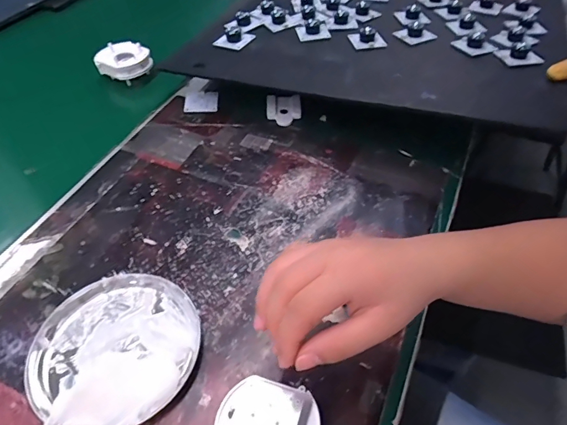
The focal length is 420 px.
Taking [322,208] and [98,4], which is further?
[98,4]

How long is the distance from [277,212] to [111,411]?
0.750ft

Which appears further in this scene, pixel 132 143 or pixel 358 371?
pixel 132 143

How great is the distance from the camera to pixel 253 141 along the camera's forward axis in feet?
1.708

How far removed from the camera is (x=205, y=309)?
1.241ft

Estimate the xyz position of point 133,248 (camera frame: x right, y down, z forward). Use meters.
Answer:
(-0.145, 0.035, 0.421)

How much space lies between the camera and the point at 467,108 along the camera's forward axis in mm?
424

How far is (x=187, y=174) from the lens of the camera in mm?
484

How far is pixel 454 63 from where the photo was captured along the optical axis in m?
0.515

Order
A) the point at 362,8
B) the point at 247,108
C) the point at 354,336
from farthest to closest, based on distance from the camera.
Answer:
the point at 362,8 → the point at 247,108 → the point at 354,336

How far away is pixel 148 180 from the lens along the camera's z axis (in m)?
0.480

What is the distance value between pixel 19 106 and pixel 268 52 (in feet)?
1.763

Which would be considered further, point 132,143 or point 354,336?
point 132,143

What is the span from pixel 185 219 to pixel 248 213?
0.065 m

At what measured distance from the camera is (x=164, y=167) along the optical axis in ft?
1.611

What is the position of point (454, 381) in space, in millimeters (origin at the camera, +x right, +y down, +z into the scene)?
(403, 398, 963)

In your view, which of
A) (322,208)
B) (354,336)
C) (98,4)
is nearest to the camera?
(354,336)

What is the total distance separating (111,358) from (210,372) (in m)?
0.077

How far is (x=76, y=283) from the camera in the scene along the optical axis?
15.71 inches

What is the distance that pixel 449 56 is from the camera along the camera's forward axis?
1.738 feet

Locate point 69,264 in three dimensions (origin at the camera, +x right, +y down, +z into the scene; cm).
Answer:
(-20.1, 4.9, 41.3)

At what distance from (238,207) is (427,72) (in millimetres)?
279

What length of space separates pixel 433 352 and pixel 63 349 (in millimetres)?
809
